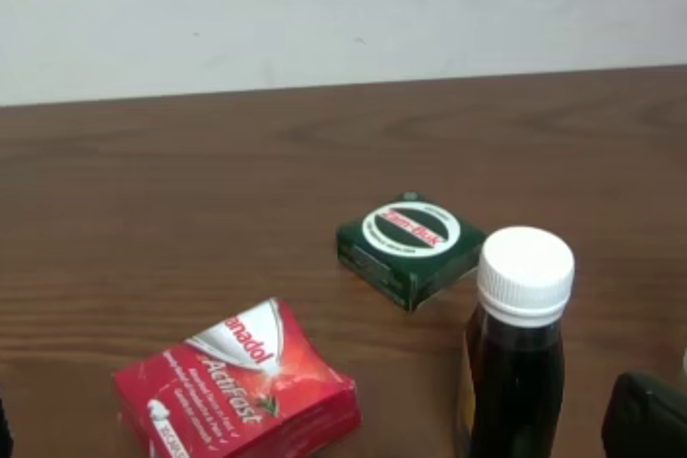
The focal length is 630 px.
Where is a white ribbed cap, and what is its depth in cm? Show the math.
Pixel: (524, 259)
Edge pixels: (525, 228), (525, 327)
Size in pixels = 327 - 228 = 99 px
Physical size ≈ 3.4 cm
Depth = focal length · physical size / size in pixels = 630 · 3.4 / 99 = 21.6 cm
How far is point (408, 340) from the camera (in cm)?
33.1
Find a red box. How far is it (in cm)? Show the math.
Pixel: (235, 400)
Edge pixels: (150, 453), (325, 364)
Size in pixels = √((325 - 150)² + (453 - 364)²) = 196 px
Physical size ≈ 8.1 cm
Depth = focal length · physical size / size in pixels = 630 · 8.1 / 196 = 26.0 cm
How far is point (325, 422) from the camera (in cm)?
27.1
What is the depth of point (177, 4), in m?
0.595
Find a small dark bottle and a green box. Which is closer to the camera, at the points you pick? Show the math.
Small dark bottle: pixel (511, 381), depth ≈ 21.7 cm
Green box: pixel (408, 245), depth ≈ 35.7 cm
Compare the depths: 21.7 < 35.7
Answer: small dark bottle
